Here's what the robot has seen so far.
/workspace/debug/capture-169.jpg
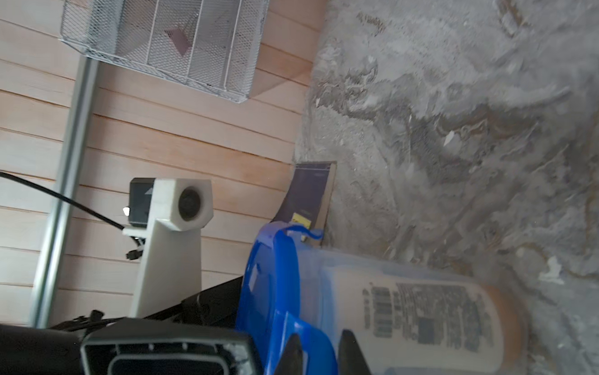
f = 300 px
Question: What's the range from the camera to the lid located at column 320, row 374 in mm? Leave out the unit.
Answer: 100

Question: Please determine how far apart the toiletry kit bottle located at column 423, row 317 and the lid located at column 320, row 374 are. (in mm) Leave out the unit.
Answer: 61

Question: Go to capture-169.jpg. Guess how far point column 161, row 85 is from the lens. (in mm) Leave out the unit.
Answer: 660

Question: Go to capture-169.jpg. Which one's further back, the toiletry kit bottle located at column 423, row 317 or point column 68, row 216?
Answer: point column 68, row 216

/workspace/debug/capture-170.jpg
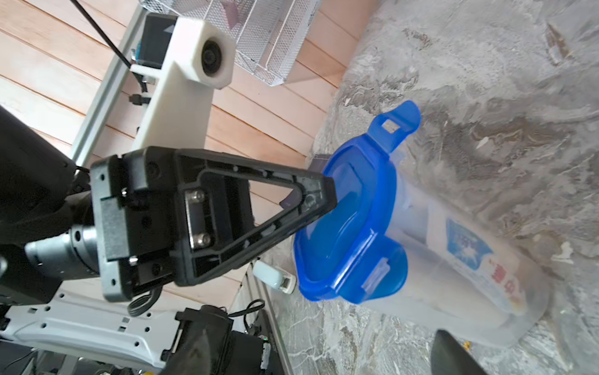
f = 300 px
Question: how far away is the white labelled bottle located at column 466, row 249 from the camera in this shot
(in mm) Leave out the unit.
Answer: 161

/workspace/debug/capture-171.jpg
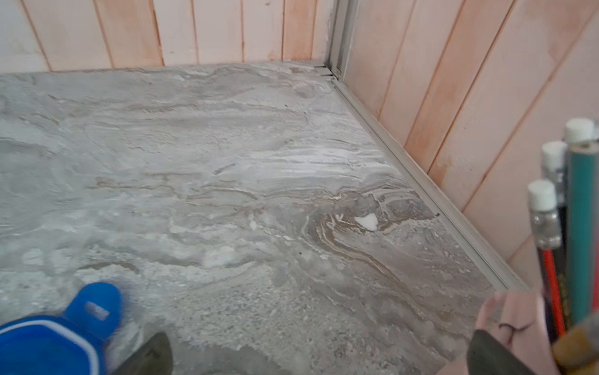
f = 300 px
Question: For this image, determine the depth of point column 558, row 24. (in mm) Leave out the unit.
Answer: 220

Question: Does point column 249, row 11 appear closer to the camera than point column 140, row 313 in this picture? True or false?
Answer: false

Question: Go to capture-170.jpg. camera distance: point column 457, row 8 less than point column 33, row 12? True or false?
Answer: true

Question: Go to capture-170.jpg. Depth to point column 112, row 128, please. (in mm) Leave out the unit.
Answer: 679

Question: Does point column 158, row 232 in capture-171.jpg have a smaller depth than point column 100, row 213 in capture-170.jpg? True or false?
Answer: false

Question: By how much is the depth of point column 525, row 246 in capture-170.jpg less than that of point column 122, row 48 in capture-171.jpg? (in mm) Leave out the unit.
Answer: 220

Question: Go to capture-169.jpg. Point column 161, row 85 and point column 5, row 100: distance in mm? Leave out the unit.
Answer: 267

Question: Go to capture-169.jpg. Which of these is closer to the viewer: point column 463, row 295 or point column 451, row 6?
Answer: point column 463, row 295

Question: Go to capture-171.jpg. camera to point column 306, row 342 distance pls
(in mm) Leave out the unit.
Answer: 204

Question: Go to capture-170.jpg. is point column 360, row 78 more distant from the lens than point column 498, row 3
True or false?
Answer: true

